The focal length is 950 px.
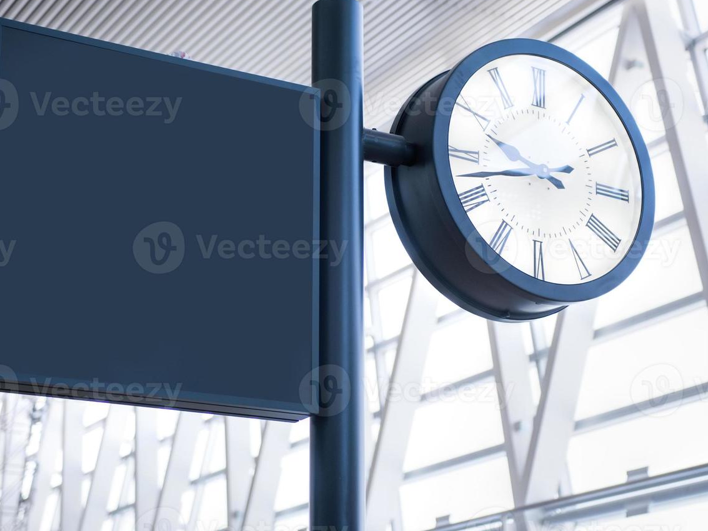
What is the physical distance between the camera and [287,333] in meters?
1.69

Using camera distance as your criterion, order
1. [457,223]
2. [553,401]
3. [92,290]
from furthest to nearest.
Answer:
[553,401], [457,223], [92,290]

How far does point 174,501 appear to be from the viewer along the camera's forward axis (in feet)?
48.4

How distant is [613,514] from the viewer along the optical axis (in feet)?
26.2

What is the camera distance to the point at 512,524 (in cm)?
875

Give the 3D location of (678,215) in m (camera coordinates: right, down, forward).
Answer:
(2.96, -0.46, 8.65)

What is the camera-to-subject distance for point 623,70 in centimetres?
910

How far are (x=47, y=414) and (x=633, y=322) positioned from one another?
570 inches

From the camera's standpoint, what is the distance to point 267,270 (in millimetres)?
1733

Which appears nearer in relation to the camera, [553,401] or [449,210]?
[449,210]

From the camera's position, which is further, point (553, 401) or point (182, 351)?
point (553, 401)

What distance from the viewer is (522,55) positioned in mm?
2111

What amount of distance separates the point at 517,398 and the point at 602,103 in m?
7.62

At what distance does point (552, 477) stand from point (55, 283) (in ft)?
25.7

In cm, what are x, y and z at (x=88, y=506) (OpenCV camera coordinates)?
(-475, 431, 1706)

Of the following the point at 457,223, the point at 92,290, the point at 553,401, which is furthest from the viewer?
the point at 553,401

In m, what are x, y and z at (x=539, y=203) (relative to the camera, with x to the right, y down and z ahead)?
(0.39, -0.13, 1.99)

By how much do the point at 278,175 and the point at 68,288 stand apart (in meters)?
0.46

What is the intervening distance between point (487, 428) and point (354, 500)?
8.67m

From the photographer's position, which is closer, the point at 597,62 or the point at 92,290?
the point at 92,290

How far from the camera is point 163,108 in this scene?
176cm

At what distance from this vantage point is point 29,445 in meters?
19.7

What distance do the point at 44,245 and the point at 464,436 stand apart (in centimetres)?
906
